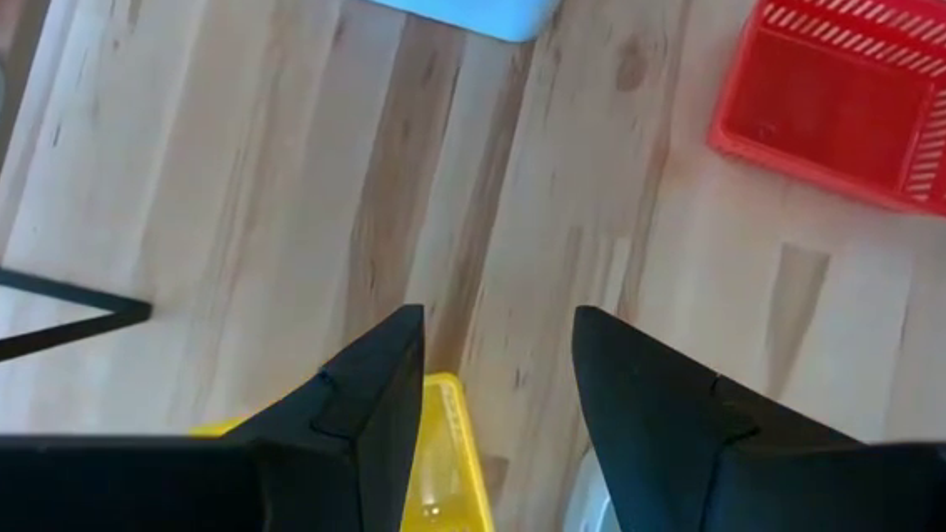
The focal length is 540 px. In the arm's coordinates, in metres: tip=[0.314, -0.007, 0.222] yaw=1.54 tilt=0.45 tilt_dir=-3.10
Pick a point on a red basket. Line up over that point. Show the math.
Red basket: pixel (853, 105)
Spot straight below the gripper: (490, 305)
Error right in the image ≈ 0.234 m
Error up in the image ≈ 0.127 m
Image right, in the arm's axes = (cos(yaw), sin(yaw)) = (cos(1.54), sin(1.54)) = (0.031, 1.000)
Image up, in the arm's axes = (-sin(yaw), cos(yaw)) = (-1.000, 0.031)
Move = error right * image right + error up * image up = 0.234 * (0.031, 1.000) + 0.127 * (-1.000, 0.031) = (-0.120, 0.238) m
Target = tip + move = (0.314, -0.007) + (-0.120, 0.238) = (0.194, 0.231) m
Length of the move = sqrt((-0.120)^2 + 0.238^2) = 0.267 m
Lined up before the move (within 0.02 m)? 0.267 >= 0.02, so no
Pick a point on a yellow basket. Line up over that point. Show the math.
Yellow basket: pixel (446, 507)
Spot straight below the gripper: (490, 305)
Error right in the image ≈ -0.029 m
Error up in the image ≈ -0.128 m
Image right, in the arm's axes = (cos(yaw), sin(yaw)) = (cos(1.54), sin(1.54)) = (0.031, 1.000)
Image up, in the arm's axes = (-sin(yaw), cos(yaw)) = (-1.000, 0.031)
Move = error right * image right + error up * image up = -0.029 * (0.031, 1.000) + (-0.128) * (-1.000, 0.031) = (0.127, -0.033) m
Target = tip + move = (0.314, -0.007) + (0.127, -0.033) = (0.441, -0.040) m
Length of the move = sqrt(0.127^2 + (-0.033)^2) = 0.131 m
Lined up before the move (within 0.02 m)? 0.131 >= 0.02, so no
